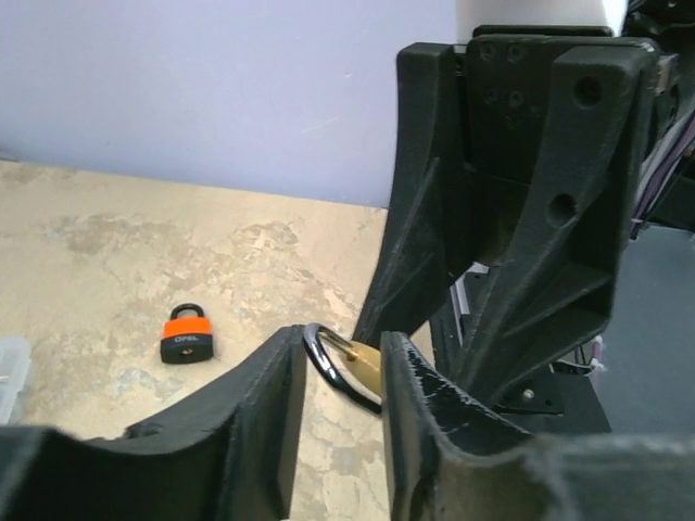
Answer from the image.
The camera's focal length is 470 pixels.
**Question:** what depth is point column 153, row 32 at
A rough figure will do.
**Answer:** 24 in.

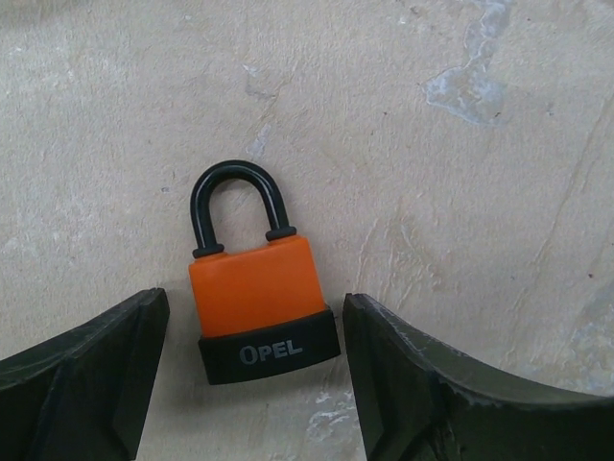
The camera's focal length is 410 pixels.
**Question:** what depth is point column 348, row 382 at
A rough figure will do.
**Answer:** 6 in.

